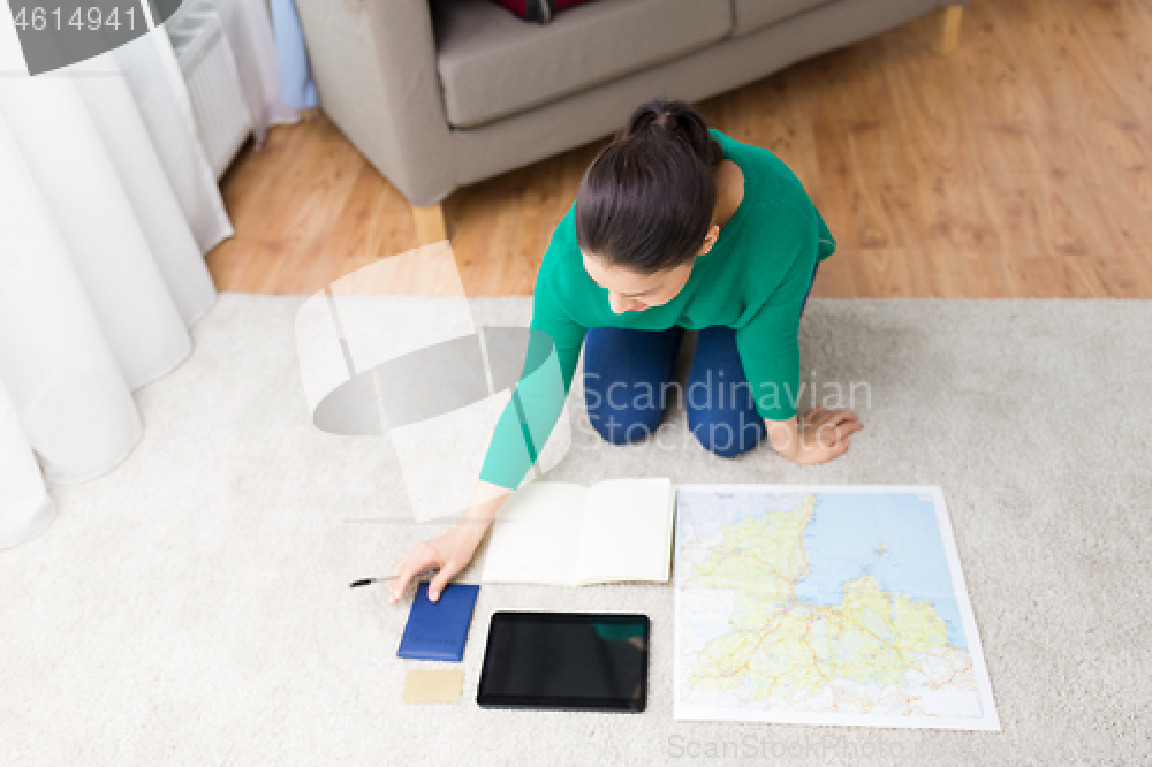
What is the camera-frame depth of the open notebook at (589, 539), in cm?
128.6
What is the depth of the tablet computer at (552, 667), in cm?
115.9
